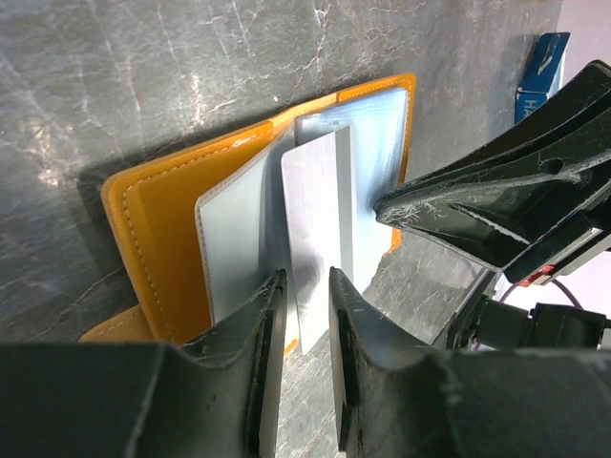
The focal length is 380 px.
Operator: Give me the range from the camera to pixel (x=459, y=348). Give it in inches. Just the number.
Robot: 17.6
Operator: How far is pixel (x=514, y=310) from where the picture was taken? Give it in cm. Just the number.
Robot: 47.9
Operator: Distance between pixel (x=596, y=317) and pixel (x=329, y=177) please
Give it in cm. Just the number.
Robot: 42.8
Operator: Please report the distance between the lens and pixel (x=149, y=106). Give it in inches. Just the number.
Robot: 3.8
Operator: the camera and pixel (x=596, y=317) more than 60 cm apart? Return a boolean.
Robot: False
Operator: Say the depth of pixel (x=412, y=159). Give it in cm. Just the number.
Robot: 24.2
